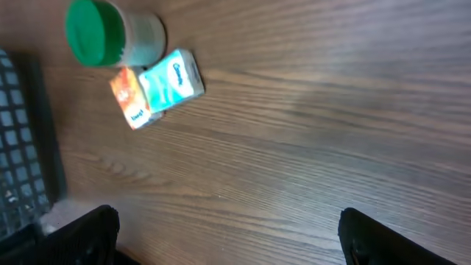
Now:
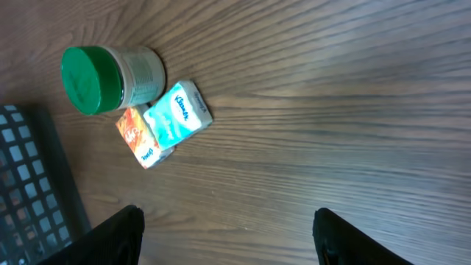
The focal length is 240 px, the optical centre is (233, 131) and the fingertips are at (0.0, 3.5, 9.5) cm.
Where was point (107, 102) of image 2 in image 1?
[108, 57]
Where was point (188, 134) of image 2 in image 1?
[179, 100]
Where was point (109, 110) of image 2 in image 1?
[108, 65]
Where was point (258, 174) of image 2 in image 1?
[238, 146]
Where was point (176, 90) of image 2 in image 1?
[175, 57]
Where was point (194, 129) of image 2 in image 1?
[186, 95]
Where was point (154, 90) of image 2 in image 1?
[152, 54]
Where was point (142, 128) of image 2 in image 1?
[135, 89]
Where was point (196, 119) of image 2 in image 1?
[190, 87]
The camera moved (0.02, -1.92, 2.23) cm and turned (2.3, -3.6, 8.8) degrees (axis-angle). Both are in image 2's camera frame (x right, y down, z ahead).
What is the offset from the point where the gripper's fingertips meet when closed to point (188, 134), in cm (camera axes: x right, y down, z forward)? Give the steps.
Same point in image 1: (179, 100)
Lens distortion: small
Corrected for the turn = (179, 100) rotated by (-2.3, 3.6, -8.8) degrees = (191, 117)
Shift in y = 117 - 134 = -17 px
Pixels from centre = 117 - 131 = -14 px
Depth = (focal length * move down - pixels from centre * move ahead) / shift = (240 * (-1.92) - (-14) * 2.23) / (-17) = (-460.8 - (-31.22)) / (-17) = -429.58 / (-17) = 25.3 cm
Right of the camera = (x - centre x) * depth / focal length = (188 - 233) * 25.3 / 240 = -4.7 cm
Down from the camera = (y - centre y) * depth / focal length = (134 - 131) * 25.3 / 240 = 0.3 cm
Offset = (right, down, depth) - fingertips = (-4.7, 0.3, 25.3) - (0.0, 3.5, 9.5) = (-4.7, -3.2, 15.8) cm
Between the fingers? no
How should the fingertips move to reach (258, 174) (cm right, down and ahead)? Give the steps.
Same point in image 1: (238, 146)
Lens distortion: small
Corrected for the turn = (238, 146) rotated by (-2.3, 3.6, -8.8) degrees = (256, 154)
Shift in y = 154 - 174 = -20 px
Pixels from centre = 154 - 131 = 23 px
Depth = (focal length * move down - pixels from centre * move ahead) / shift = (240 * (-1.92) - 23 * 2.23) / (-20) = (-460.8 - 51.29) / (-20) = -512.09 / (-20) = 25.6 cm
Right of the camera = (x - centre x) * depth / focal length = (258 - 233) * 25.6 / 240 = 2.7 cm
Down from the camera = (y - centre y) * depth / focal length = (174 - 131) * 25.6 / 240 = 4.6 cm
Offset = (right, down, depth) - fingertips = (2.7, 4.6, 25.6) - (0.0, 3.5, 9.5) = (2.7, 1.1, 16.1) cm
Between the fingers? no
